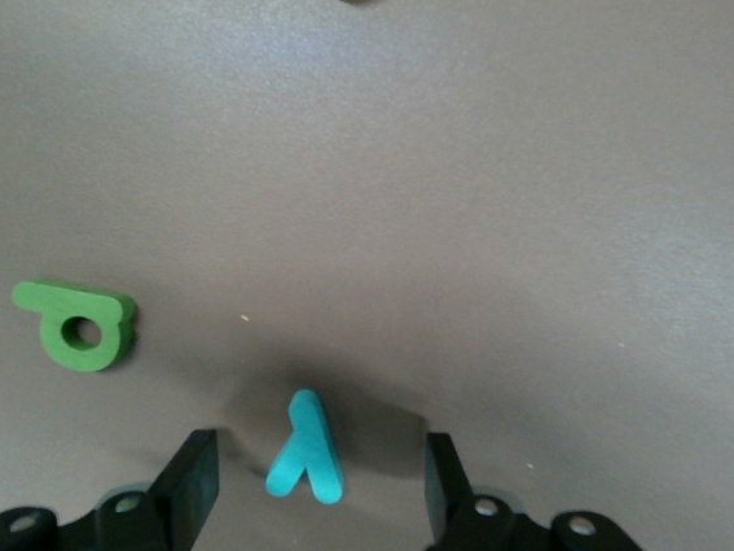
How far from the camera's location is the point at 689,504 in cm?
16.2

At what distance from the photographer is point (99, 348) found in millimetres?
143

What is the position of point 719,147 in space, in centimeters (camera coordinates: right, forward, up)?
(10.2, 14.5, 3.7)

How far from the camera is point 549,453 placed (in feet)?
0.520

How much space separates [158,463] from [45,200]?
0.088 metres

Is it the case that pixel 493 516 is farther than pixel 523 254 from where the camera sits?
No

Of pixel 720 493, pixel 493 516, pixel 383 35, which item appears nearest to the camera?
pixel 493 516

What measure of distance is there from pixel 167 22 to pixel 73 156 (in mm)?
47

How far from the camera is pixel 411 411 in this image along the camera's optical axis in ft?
0.512

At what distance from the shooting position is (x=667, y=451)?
159 mm

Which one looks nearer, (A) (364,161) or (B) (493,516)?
(B) (493,516)

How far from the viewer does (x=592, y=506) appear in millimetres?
162

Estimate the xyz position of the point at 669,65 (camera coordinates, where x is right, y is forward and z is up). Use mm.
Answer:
(86, 142, 59)

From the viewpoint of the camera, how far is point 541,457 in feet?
0.521

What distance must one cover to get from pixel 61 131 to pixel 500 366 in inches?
5.78

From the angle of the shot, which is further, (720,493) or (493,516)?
(720,493)

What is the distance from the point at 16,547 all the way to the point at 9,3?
0.455ft

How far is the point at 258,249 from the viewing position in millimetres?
148

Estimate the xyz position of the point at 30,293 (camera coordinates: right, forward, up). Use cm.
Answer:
(-9.6, 14.0, -0.5)

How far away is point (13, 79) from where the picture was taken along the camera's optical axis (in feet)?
0.457

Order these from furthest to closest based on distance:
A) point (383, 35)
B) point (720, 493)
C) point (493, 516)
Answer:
point (720, 493), point (383, 35), point (493, 516)

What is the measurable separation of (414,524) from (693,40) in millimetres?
166
